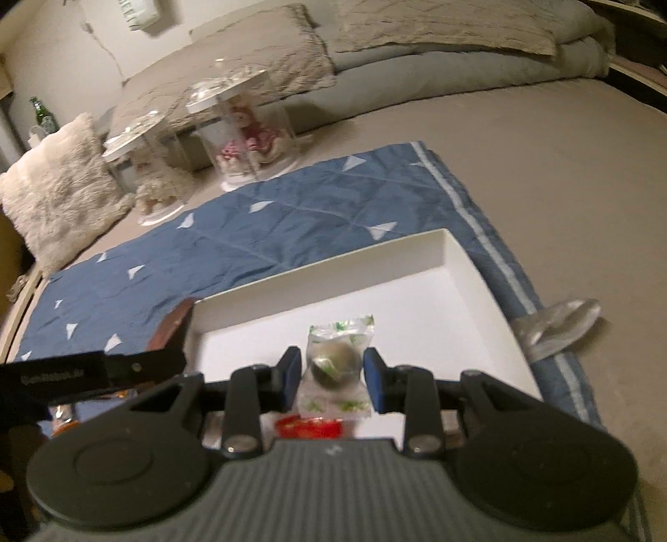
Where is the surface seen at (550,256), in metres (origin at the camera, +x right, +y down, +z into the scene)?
(0.267, -0.034, 0.314)

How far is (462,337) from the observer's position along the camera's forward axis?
273 mm

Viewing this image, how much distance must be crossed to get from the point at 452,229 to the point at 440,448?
1.162 ft

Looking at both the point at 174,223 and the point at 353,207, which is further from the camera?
the point at 174,223

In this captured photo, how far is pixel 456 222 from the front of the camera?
0.375 meters

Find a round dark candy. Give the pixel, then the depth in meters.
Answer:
[333,362], 0.135 meters

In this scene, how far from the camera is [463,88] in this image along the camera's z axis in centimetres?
70.5

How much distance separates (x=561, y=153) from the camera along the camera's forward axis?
17.18 inches

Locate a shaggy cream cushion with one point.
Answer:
(58,187)

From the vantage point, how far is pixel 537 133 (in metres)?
0.499

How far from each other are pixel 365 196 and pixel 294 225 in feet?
0.381

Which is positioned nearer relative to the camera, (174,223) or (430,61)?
(174,223)

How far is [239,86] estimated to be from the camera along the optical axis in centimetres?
48.1

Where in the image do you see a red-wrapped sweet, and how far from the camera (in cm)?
[308,427], 23.3 cm

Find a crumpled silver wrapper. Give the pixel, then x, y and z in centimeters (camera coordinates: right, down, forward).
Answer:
(558, 329), at (20.8, 4.3, 23.0)

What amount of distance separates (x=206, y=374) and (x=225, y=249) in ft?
0.678

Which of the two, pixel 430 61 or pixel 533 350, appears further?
pixel 430 61

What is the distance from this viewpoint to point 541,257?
317 millimetres

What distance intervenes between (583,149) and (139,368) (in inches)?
29.22

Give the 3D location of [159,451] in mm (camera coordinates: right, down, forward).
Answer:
(-35, 34, 49)

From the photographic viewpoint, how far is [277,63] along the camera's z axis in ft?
2.157
